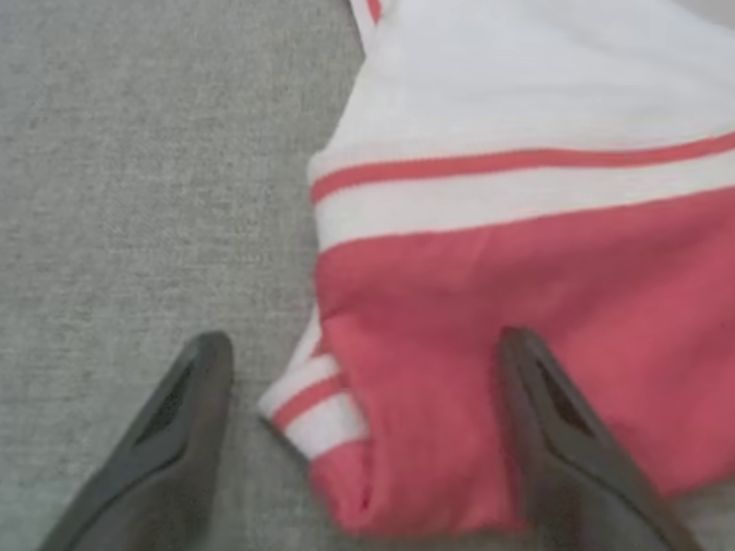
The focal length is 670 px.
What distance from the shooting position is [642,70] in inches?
5.43

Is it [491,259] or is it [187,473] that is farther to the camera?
[491,259]

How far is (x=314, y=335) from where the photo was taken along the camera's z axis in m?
0.104

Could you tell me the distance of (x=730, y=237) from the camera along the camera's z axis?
4.16 inches

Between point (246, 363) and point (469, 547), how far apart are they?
0.044m

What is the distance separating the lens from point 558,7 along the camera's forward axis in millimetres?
155

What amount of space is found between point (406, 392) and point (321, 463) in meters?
0.015

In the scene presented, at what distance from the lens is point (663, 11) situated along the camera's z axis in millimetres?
157

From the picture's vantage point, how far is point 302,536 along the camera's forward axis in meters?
0.089

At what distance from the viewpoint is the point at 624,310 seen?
0.104 metres

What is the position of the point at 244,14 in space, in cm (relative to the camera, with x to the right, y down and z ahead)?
(-3.3, -6.9, 17.9)

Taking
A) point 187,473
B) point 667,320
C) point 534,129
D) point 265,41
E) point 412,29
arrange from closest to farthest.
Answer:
point 187,473, point 667,320, point 534,129, point 412,29, point 265,41

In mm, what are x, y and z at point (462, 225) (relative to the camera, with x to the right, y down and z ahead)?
(15, -8, 105)

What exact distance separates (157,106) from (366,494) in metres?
0.104

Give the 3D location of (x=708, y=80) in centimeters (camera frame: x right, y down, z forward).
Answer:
(6.9, -3.9, 13.6)

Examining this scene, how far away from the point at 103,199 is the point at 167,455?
6.9 centimetres

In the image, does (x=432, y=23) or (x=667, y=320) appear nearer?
(x=667, y=320)

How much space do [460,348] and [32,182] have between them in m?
0.092

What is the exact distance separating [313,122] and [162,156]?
3.2 centimetres

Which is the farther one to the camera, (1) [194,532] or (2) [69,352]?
(2) [69,352]

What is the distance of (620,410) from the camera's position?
0.095 m

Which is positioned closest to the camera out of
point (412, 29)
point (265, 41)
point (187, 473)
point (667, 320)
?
point (187, 473)

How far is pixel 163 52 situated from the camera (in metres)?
0.165
